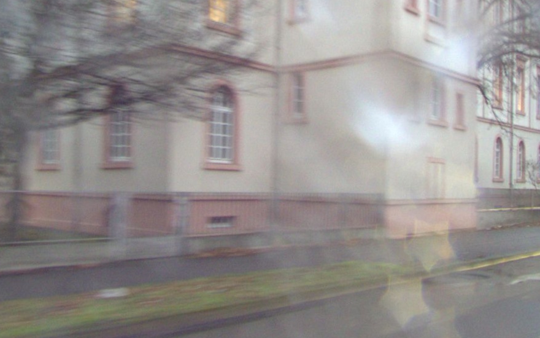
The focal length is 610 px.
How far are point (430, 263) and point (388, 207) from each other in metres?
4.79

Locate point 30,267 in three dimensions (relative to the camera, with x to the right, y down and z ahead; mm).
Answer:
(-3743, 1478, 9123)

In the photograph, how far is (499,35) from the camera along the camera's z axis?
25121 mm

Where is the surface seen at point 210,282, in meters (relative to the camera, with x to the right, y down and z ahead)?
(-0.84, 1.54, 8.53)

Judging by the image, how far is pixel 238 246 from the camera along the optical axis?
40.4 ft

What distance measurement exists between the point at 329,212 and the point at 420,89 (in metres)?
4.13

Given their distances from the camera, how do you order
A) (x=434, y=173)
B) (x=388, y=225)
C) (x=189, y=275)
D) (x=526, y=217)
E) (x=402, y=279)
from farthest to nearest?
1. (x=526, y=217)
2. (x=434, y=173)
3. (x=388, y=225)
4. (x=402, y=279)
5. (x=189, y=275)

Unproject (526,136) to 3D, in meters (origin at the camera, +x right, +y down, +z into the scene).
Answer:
(14.47, -1.73, 37.11)

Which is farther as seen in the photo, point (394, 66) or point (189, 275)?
point (394, 66)

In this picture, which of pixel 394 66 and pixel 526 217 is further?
pixel 526 217

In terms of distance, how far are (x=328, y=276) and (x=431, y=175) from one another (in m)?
9.52

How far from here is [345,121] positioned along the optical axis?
17.4m

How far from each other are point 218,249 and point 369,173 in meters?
6.30

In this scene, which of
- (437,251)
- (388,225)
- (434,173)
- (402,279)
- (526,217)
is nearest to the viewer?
(402,279)

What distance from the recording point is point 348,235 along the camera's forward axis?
1511 cm

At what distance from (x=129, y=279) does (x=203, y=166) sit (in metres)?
7.81

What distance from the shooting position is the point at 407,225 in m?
17.1

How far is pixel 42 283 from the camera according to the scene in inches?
321

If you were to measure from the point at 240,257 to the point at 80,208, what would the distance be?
8268 millimetres

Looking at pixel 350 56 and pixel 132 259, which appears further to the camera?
pixel 350 56

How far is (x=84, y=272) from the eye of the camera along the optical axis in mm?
9178

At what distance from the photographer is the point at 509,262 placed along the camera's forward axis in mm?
13826

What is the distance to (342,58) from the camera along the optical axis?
17.4 meters
